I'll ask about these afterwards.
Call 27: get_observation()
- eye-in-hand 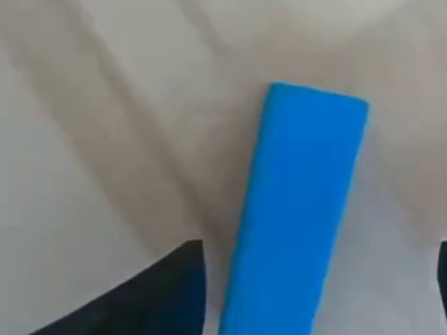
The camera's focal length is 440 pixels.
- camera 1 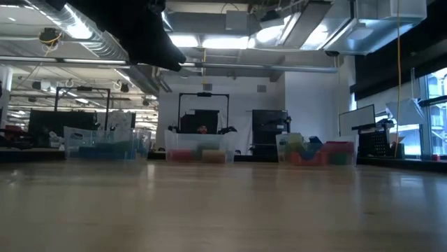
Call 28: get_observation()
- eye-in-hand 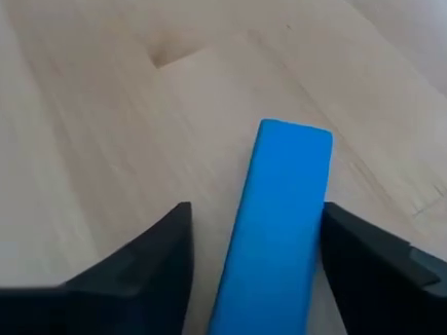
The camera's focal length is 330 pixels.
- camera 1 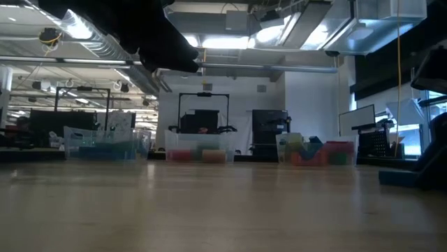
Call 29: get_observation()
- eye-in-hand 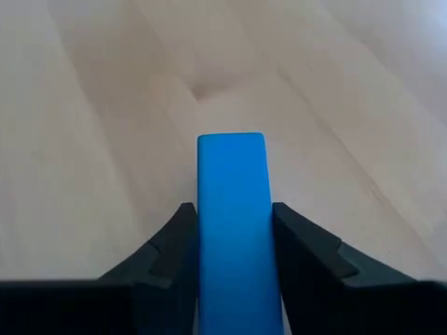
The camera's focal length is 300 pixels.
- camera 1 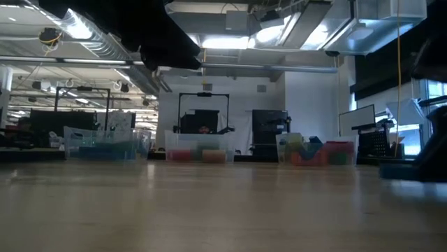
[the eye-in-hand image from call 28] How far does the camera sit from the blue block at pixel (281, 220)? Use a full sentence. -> Relative to the camera, the blue block at pixel (281, 220) sits at a depth of 9.2 cm.
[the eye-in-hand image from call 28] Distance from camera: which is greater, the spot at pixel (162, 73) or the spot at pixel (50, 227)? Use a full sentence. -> Of the spot at pixel (162, 73) and the spot at pixel (50, 227), the camera is farther from the spot at pixel (162, 73).
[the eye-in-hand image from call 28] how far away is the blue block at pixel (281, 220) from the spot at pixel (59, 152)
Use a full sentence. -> The distance of the spot at pixel (59, 152) from the blue block at pixel (281, 220) is about 8.4 cm.
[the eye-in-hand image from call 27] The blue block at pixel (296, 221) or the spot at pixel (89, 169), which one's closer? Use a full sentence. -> Comparing the spot at pixel (89, 169) and the blue block at pixel (296, 221), the smaller distance from the camera belongs to the blue block at pixel (296, 221).
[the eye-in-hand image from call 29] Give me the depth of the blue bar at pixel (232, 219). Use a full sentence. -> The range from the camera to the blue bar at pixel (232, 219) is 9.4 cm.
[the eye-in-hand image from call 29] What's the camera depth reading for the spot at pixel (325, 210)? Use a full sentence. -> The camera sees the spot at pixel (325, 210) at a depth of 12.1 cm.
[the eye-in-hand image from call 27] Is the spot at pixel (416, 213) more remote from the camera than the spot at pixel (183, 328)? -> yes
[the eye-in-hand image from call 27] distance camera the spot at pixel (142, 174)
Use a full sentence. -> From the lens, the spot at pixel (142, 174) is about 13.1 cm away.
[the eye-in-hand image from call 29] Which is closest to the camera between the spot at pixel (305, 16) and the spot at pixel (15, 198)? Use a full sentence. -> When the spot at pixel (305, 16) and the spot at pixel (15, 198) are compared by distance to the camera, the closer is the spot at pixel (15, 198).
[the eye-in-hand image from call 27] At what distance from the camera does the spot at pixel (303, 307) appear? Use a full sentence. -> The camera sees the spot at pixel (303, 307) at a depth of 10.4 cm.
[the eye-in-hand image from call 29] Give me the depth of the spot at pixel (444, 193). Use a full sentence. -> The range from the camera to the spot at pixel (444, 193) is 12.4 cm.
